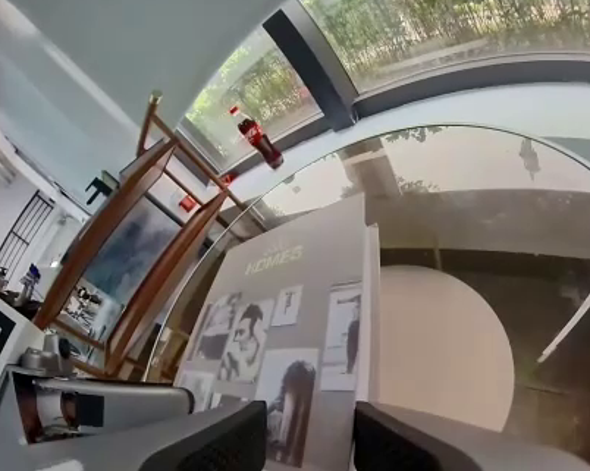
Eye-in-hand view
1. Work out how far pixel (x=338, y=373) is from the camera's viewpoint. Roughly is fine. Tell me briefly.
I'd estimate 9 cm.
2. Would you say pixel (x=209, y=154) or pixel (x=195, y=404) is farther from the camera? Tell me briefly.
The more distant is pixel (x=209, y=154).
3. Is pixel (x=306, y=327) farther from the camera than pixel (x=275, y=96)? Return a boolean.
False
